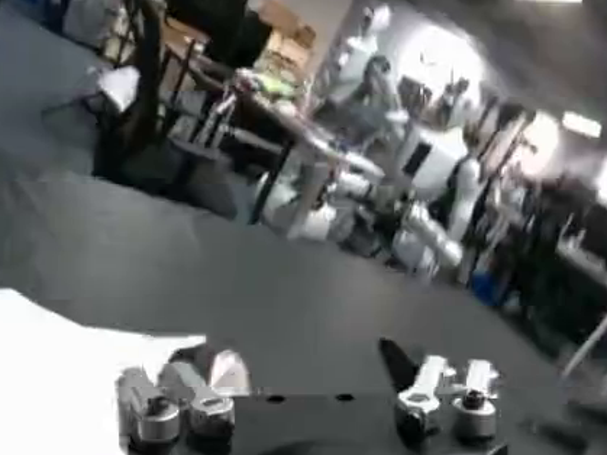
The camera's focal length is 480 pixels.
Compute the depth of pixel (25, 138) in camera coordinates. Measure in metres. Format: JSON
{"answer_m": 2.663}

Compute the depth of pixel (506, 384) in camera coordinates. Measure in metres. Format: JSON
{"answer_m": 0.609}

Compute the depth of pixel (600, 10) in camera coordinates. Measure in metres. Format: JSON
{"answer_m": 4.135}

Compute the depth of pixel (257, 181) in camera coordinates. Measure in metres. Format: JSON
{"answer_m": 3.835}

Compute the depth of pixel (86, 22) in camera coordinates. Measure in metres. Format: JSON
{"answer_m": 5.124}

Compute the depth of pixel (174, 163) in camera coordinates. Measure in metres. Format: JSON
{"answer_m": 1.602}

